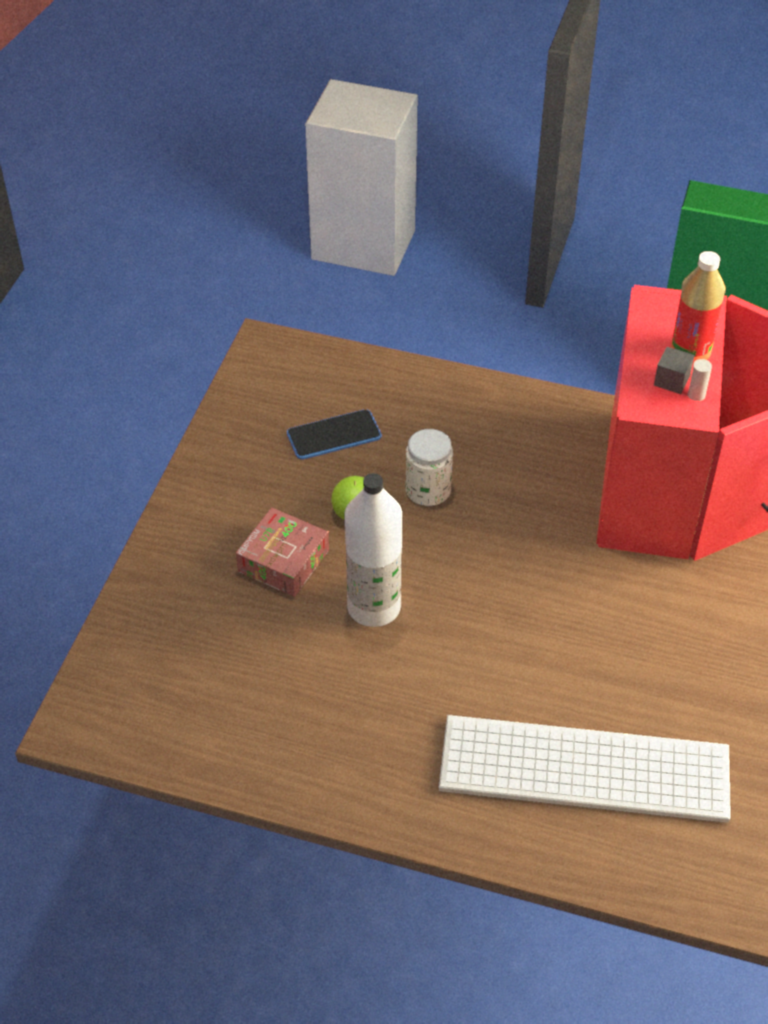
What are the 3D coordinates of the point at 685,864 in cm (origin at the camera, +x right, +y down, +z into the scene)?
(44.1, 51.5, 228.1)

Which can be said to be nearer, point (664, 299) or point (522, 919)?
point (664, 299)

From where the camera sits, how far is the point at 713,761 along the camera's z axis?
237.4 centimetres

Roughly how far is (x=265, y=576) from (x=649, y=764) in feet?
2.296

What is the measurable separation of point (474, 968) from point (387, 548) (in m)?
1.119

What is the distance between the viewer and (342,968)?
3115 mm

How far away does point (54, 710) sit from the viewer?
2.453 meters

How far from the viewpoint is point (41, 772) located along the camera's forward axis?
340.7 cm

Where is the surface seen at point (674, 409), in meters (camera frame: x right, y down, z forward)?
(0.455, -0.161, 2.445)

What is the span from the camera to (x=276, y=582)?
102.19 inches

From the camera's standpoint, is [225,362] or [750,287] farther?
[750,287]

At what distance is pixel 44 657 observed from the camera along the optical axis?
360.5cm

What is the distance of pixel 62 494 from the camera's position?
3931 millimetres

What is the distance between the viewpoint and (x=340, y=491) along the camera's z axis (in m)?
2.662

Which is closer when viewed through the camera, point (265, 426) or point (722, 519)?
point (722, 519)

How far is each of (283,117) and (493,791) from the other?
3.150 m

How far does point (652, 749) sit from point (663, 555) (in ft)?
1.309
